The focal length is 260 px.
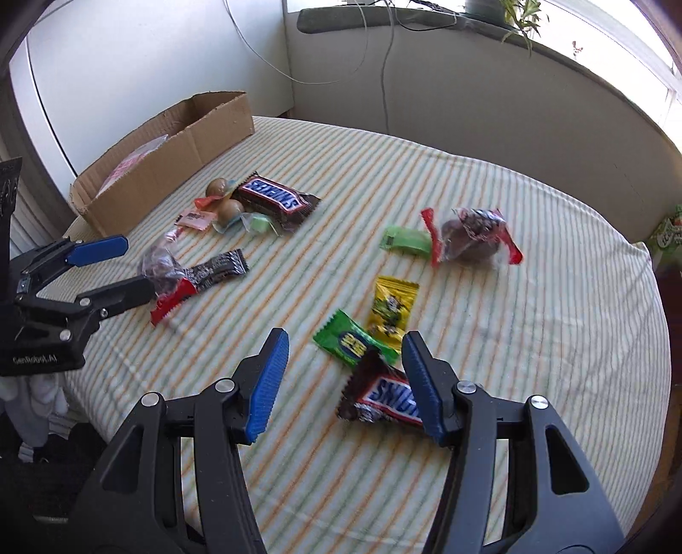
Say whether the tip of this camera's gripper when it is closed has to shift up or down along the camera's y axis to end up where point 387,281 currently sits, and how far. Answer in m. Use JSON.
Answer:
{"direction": "up", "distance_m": 0.028}

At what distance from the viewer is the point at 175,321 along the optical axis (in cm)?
15.9

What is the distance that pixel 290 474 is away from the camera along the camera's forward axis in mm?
106

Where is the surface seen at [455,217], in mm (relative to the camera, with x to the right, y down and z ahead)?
(78, -35, 165)

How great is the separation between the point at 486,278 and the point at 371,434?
0.438 feet

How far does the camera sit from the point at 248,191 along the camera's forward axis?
211 mm

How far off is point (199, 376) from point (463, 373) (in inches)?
6.38

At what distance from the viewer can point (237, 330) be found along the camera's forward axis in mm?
157

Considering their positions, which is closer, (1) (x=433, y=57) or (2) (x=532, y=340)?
(2) (x=532, y=340)

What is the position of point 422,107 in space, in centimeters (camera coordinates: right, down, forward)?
(18.9, -38.0, 51.4)

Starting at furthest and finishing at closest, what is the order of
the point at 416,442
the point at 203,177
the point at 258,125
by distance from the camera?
the point at 258,125
the point at 203,177
the point at 416,442

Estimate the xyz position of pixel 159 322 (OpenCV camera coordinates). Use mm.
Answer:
(-136, 40, 158)

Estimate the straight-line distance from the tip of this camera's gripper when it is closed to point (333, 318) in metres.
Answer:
0.028

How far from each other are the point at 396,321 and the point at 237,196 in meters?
0.171

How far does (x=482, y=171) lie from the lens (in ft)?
0.810

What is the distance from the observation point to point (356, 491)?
0.099 m

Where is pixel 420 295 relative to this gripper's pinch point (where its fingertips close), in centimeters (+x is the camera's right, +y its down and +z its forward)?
(5.1, -1.9, 4.0)

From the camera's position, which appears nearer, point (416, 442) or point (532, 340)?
point (416, 442)

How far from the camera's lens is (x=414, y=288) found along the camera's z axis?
161mm

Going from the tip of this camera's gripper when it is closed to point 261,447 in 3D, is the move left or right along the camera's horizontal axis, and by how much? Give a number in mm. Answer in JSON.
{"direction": "left", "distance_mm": 45}

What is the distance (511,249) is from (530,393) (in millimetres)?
102

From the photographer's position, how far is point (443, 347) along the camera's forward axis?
0.146 meters

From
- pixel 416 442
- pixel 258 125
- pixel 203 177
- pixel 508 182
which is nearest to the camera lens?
pixel 416 442

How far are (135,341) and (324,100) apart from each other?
2.336 ft

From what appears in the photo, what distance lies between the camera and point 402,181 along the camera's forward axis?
23.9cm

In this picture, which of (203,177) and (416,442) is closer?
(416,442)

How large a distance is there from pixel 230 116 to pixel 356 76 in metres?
0.423
